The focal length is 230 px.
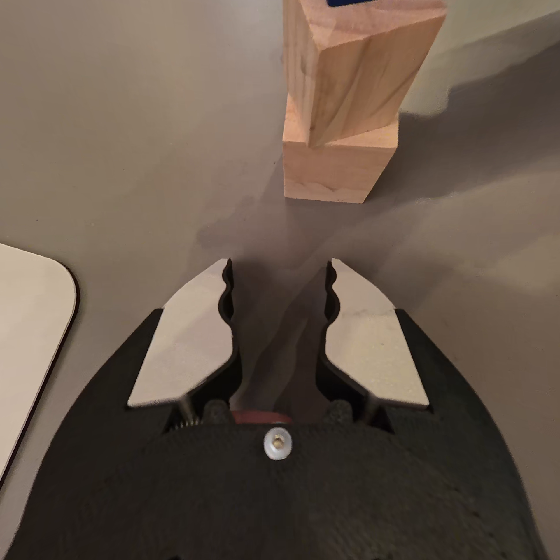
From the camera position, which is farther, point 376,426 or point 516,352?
point 516,352

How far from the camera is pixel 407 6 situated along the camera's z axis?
2.65 inches

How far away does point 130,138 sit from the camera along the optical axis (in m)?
0.166

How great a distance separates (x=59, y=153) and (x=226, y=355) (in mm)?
201

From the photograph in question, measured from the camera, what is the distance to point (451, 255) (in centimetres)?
14.5

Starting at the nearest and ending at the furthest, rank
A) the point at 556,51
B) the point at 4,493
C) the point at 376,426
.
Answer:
the point at 376,426, the point at 4,493, the point at 556,51

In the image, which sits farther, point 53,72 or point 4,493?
point 53,72

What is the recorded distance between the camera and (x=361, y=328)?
82 millimetres

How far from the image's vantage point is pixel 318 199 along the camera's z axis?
153 mm

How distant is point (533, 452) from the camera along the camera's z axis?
0.409 ft

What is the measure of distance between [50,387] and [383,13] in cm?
22.8

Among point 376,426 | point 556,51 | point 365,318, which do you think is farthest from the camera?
point 556,51

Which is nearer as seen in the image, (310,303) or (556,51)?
(310,303)

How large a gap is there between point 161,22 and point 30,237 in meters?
0.188

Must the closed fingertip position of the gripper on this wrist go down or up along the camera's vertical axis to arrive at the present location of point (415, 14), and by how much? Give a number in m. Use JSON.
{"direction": "up", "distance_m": 0.065}

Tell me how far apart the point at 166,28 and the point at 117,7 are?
47 millimetres

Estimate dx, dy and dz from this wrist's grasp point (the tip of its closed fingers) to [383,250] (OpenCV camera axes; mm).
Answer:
(65, -8, 4)

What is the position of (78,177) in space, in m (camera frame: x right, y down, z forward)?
(-0.139, -0.071, 0.162)

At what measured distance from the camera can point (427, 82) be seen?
166mm

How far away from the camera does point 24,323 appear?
0.142 meters

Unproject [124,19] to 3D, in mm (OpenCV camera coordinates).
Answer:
(-122, -204, 184)

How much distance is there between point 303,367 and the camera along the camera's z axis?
0.137 meters

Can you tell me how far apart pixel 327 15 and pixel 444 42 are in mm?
176

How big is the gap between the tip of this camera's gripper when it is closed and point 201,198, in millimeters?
70

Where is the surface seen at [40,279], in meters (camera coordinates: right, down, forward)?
(-0.149, 0.000, 0.147)

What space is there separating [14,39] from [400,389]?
0.345 m

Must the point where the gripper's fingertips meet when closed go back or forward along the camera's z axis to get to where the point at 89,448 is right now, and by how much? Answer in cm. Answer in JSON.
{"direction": "back", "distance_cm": 9.1}
